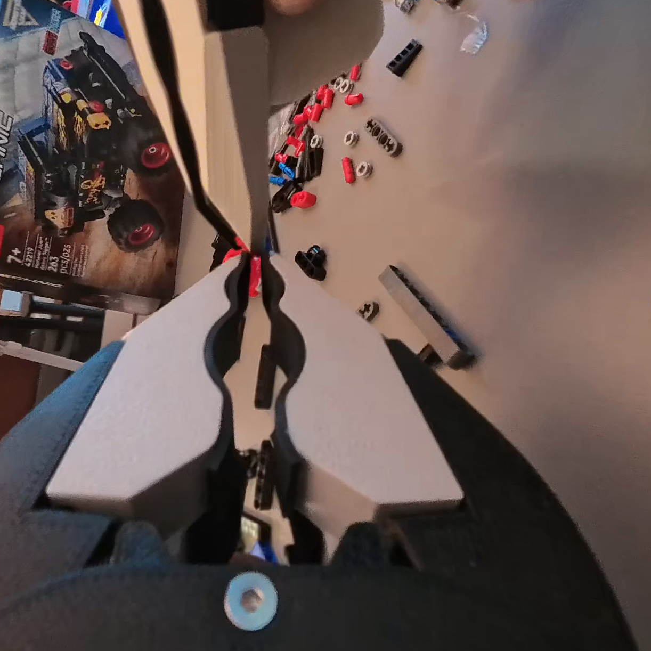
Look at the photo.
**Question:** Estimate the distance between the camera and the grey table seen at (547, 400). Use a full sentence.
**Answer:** The camera sees the grey table seen at (547, 400) at a depth of 15.0 cm.

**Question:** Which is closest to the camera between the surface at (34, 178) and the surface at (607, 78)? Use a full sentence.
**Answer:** Comparing how far the surface at (34, 178) and the surface at (607, 78) are from the camera, the nearer is the surface at (607, 78).

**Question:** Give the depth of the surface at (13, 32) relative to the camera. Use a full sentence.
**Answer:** From where the picture was taken, the surface at (13, 32) is about 31.9 cm away.

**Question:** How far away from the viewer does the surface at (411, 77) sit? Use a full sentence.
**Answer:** Seen from the camera, the surface at (411, 77) lies at a depth of 20.9 cm.

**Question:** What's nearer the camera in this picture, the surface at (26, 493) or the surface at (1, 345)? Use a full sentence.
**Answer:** Between the surface at (1, 345) and the surface at (26, 493), the nearer to the camera turns out to be the surface at (26, 493).

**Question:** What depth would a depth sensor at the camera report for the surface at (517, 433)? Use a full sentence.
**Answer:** The estimated depth of the surface at (517, 433) from the camera is 15.5 cm.

